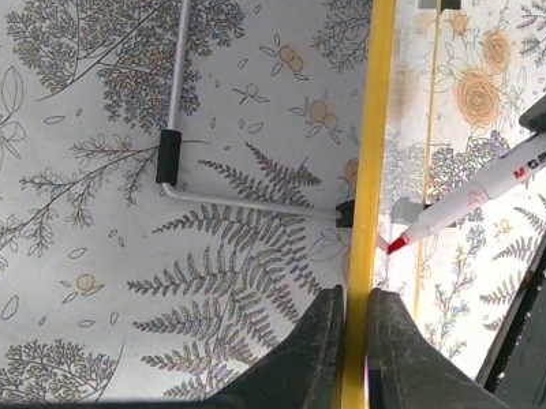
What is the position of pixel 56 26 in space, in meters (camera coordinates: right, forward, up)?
(-0.099, 0.296, 0.083)

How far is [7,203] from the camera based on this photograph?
0.282 meters

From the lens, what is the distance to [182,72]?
0.317 metres

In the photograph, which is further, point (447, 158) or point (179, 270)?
point (447, 158)

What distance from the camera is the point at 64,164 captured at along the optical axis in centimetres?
29.3

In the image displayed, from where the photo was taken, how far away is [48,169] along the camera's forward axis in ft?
0.951

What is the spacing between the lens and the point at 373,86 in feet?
0.476

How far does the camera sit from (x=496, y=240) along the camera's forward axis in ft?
1.302

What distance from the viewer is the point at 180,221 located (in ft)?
1.021

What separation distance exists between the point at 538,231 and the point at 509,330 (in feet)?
0.259

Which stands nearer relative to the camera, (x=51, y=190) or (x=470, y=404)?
(x=470, y=404)

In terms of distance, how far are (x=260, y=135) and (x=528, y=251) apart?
222mm

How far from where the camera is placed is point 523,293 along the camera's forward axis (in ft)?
1.327

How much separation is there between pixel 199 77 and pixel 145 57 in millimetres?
28

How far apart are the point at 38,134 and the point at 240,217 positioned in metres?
0.103

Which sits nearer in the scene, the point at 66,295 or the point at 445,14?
the point at 66,295

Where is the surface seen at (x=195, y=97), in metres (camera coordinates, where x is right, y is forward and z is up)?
(-0.039, 0.320, 0.056)
